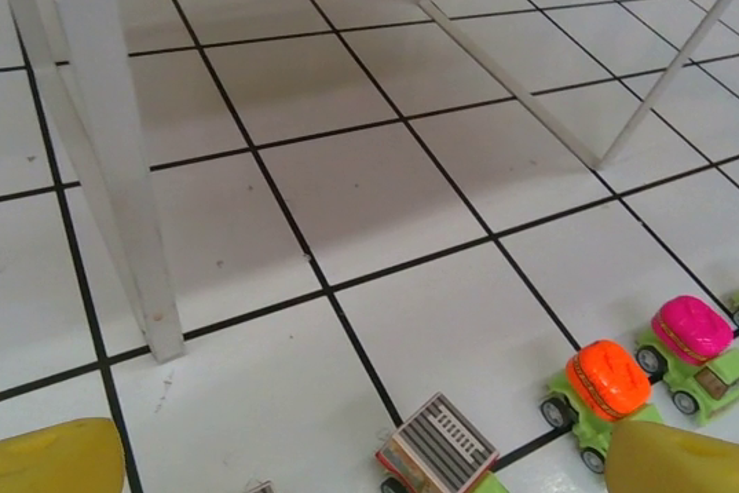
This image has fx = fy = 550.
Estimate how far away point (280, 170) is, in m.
0.298
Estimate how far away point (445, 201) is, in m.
0.307
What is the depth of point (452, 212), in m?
0.302
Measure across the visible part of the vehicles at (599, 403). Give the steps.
True span ≈ 3.9 cm
Edge pixels: (571, 428), (640, 369)
Span in pixels = √((640 − 571)² + (428 − 369)²) = 91 px
